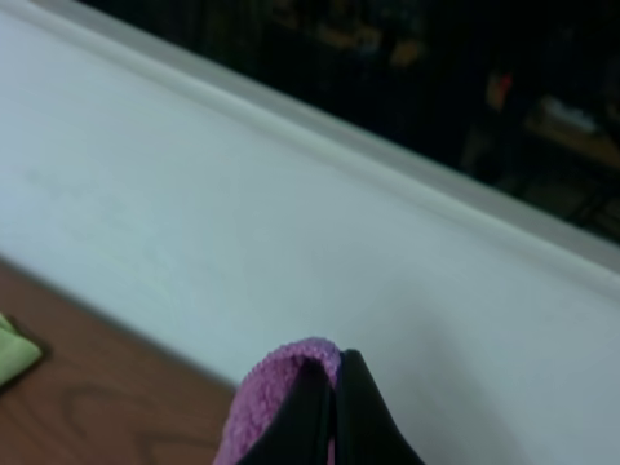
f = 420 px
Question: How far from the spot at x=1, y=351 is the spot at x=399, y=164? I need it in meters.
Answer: Approximately 0.504 meters

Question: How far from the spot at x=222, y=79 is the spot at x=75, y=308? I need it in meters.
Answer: Approximately 0.395 meters

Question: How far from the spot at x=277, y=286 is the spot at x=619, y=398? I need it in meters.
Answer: Approximately 0.383 meters

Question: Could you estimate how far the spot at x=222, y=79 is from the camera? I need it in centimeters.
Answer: Approximately 46.8 centimeters

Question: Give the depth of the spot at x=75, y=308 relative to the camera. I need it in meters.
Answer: Approximately 0.615 meters

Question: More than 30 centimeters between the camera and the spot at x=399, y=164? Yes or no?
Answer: Yes

